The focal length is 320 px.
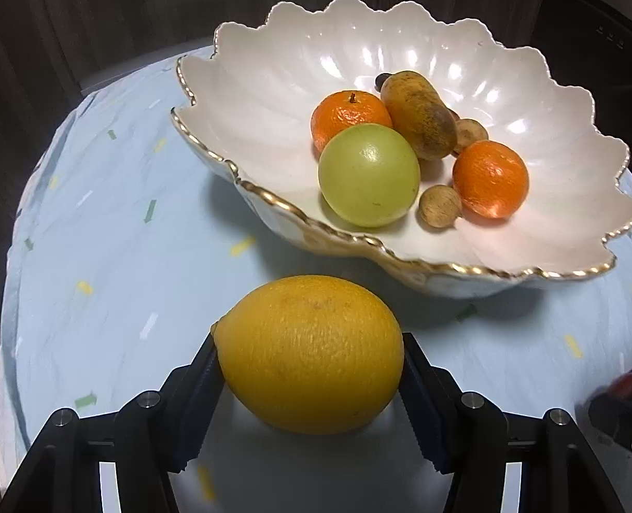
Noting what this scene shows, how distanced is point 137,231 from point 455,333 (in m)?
0.176

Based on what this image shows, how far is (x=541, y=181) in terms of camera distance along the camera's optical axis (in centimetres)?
17.6

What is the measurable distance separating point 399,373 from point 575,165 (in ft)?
0.638

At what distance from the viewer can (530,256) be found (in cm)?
13.8

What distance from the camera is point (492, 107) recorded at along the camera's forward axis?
0.714 ft

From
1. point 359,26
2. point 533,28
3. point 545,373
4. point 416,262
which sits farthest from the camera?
point 533,28

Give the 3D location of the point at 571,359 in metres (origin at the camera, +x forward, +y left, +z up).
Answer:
(0.124, -0.138, -0.055)

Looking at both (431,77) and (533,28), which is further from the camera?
(533,28)

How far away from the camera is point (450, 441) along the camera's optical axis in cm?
6.0

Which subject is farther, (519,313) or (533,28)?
(533,28)

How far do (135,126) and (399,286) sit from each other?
23.4 centimetres

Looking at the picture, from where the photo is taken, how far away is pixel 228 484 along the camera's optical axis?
0.099 m

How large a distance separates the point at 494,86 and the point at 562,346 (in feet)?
0.702

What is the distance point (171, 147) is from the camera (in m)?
0.198

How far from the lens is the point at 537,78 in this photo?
0.608 feet

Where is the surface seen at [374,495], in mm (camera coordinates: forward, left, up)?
(99, -24, -95)

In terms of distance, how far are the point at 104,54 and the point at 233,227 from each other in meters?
0.525

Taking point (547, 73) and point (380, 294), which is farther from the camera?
point (547, 73)

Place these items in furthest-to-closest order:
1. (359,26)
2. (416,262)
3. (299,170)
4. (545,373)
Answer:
(359,26)
(299,170)
(545,373)
(416,262)

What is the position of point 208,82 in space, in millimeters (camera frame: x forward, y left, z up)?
(156, 61, 101)

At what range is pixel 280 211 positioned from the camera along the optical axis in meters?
0.087

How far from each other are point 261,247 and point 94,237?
4.15 inches

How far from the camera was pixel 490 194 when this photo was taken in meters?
0.144
